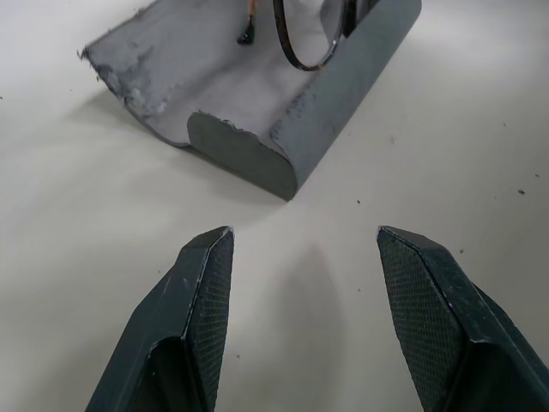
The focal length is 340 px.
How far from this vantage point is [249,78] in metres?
0.193

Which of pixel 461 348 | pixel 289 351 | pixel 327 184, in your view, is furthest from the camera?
pixel 327 184

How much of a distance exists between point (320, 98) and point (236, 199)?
0.185 feet

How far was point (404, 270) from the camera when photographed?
84 millimetres

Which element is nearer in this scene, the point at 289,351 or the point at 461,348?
the point at 461,348

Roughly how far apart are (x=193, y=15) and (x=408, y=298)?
19.5cm

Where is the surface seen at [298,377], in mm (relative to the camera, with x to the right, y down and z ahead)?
(7, 53, 106)

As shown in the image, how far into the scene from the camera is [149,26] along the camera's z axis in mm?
182

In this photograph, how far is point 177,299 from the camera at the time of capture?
0.066 meters

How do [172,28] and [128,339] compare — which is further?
[172,28]

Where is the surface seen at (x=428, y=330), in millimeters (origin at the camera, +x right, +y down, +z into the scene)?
(32, 26, 71)

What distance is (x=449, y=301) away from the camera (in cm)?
6.4

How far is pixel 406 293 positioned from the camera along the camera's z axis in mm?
83

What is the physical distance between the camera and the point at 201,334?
0.220ft

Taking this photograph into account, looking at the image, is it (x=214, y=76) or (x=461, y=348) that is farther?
(x=214, y=76)

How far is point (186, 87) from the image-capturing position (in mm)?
190

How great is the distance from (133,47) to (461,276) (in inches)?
7.24

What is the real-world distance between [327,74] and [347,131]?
32mm

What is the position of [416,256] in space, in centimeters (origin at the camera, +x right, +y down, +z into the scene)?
(3.2, 1.1, 7.7)

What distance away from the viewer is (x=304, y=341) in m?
0.113

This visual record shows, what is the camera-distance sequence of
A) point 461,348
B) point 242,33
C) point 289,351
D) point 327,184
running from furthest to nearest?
point 242,33 → point 327,184 → point 289,351 → point 461,348

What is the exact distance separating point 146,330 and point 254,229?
0.265ft
